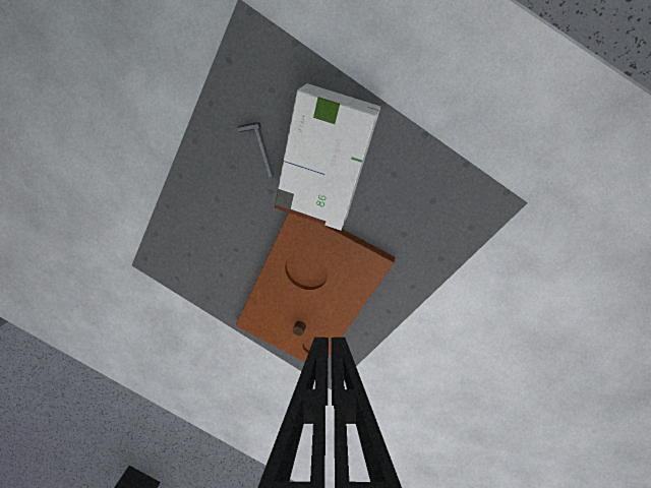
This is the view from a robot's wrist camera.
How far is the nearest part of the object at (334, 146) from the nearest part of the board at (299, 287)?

0.2 inches.

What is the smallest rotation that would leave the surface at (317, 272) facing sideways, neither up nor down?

90 deg.

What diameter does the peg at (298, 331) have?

0.5 inches.

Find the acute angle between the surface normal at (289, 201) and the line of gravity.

0 deg.

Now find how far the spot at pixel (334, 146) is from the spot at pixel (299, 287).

6.4 inches.

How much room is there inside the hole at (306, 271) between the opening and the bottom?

0.2 inches.

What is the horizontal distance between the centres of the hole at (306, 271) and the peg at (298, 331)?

2.8 inches.

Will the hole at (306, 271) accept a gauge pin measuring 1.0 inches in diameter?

Yes.

